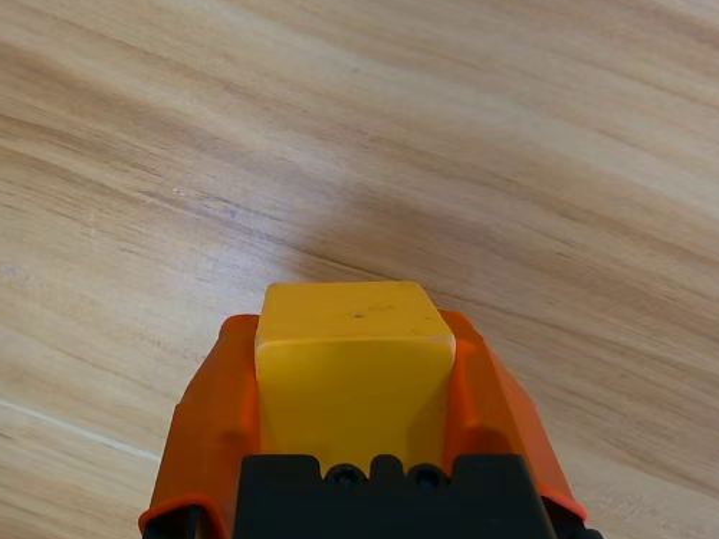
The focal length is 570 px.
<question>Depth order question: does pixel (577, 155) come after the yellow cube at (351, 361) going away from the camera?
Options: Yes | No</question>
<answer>Yes</answer>
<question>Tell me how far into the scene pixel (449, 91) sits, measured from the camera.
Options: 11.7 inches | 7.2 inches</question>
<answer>7.2 inches</answer>
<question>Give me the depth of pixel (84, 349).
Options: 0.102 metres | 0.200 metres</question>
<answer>0.200 metres</answer>
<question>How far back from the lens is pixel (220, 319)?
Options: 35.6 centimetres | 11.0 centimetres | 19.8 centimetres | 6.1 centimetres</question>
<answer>19.8 centimetres</answer>
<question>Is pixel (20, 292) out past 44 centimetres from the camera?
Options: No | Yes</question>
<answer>No</answer>
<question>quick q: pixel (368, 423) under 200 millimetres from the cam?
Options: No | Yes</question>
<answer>Yes</answer>
